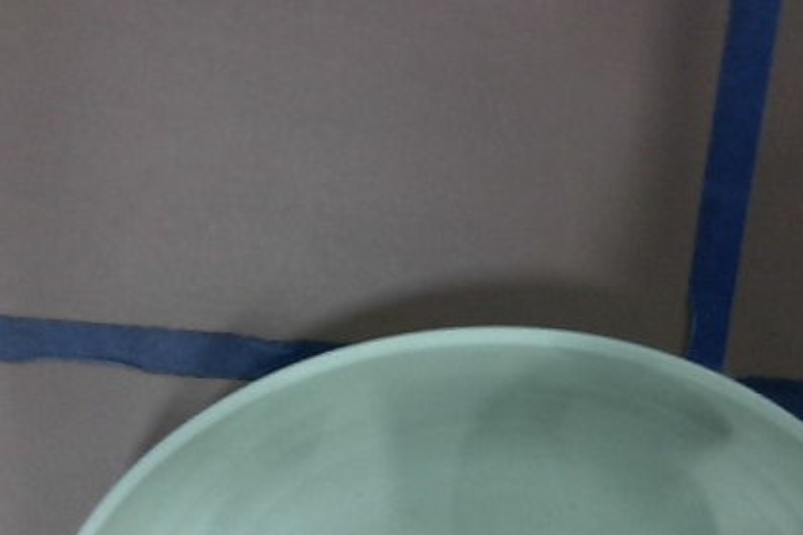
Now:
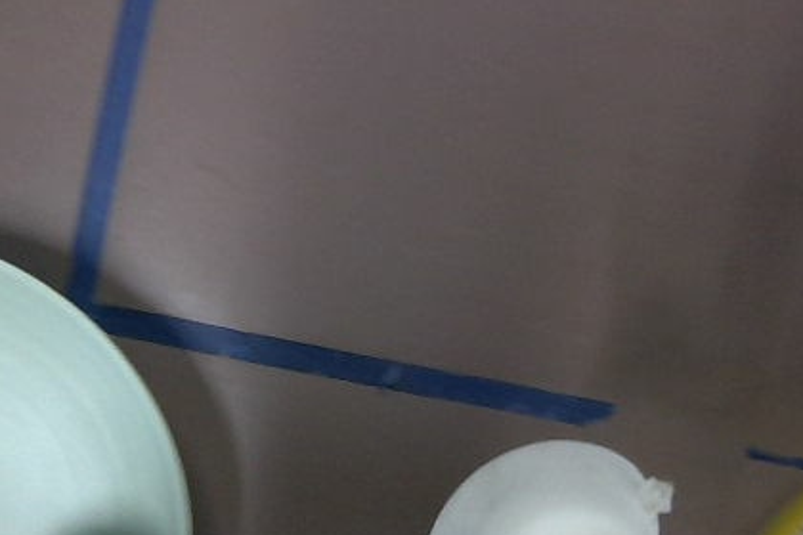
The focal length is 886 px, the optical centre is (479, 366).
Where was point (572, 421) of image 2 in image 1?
out of view
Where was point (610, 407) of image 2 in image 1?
out of view
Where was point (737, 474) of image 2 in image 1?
out of view
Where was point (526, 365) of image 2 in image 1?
out of view
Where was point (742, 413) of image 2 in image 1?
out of view
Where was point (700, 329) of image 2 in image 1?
out of view
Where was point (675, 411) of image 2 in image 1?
out of view
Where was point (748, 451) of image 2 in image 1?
out of view
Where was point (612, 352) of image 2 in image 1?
out of view
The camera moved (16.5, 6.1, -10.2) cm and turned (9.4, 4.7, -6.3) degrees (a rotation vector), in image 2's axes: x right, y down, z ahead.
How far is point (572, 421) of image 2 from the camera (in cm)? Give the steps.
Match in image 1: out of view, so can't triangulate
Depth ~ 31.0 cm
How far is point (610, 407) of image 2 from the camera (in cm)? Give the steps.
Match in image 1: out of view, so can't triangulate
Depth ~ 31.0 cm
